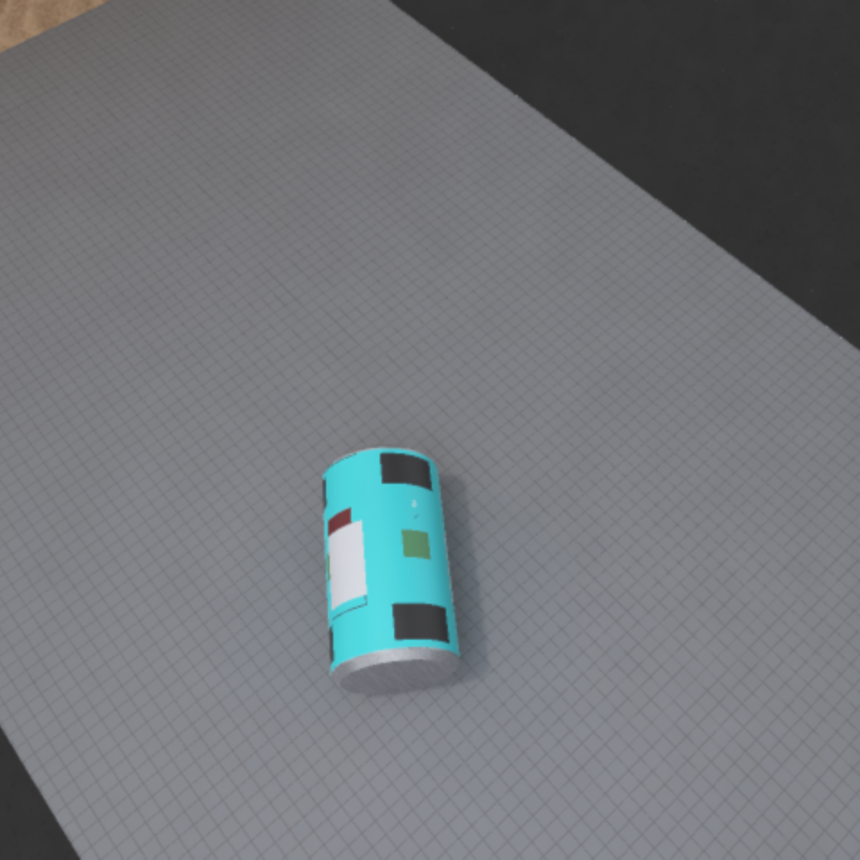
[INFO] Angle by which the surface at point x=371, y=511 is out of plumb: 85 deg
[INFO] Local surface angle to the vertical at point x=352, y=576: 61 deg
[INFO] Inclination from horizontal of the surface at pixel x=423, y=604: 36 deg
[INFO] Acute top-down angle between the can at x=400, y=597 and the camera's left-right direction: 84 deg
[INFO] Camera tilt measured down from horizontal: 59 deg
